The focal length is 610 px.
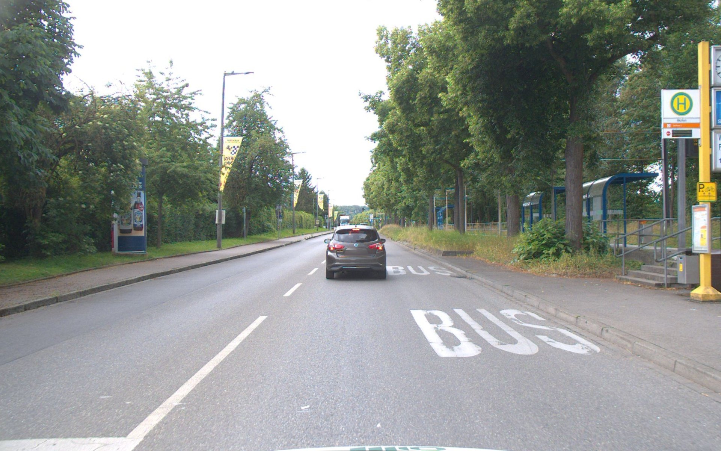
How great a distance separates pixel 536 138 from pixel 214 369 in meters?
15.3

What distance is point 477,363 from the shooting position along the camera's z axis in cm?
697

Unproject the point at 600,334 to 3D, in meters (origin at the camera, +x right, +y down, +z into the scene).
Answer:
(3.33, 1.53, 8.63)

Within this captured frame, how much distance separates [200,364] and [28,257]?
19523mm

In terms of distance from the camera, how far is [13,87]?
12170 mm

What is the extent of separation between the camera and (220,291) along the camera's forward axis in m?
15.0

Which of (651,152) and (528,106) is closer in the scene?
(528,106)

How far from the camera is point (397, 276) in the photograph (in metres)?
18.3

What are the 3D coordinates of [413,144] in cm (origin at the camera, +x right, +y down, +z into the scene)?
(241, -378, 3133)

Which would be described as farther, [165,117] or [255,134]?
[255,134]

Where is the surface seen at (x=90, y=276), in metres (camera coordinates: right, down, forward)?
(-8.44, 1.60, 18.56)

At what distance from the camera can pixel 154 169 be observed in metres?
28.5

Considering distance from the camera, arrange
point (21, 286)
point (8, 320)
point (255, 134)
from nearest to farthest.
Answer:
point (8, 320) → point (21, 286) → point (255, 134)

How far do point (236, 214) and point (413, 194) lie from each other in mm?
16864

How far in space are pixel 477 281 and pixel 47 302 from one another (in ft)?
34.9

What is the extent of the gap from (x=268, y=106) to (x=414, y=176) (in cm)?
1848

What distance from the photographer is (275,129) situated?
56566 mm

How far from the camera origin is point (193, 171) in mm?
30933

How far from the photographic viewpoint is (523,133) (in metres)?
20.9

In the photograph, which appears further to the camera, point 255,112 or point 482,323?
point 255,112

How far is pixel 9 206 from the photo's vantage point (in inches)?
788

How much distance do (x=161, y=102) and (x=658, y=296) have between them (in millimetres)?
26664

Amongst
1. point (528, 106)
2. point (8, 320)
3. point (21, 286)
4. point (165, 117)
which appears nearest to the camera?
point (8, 320)
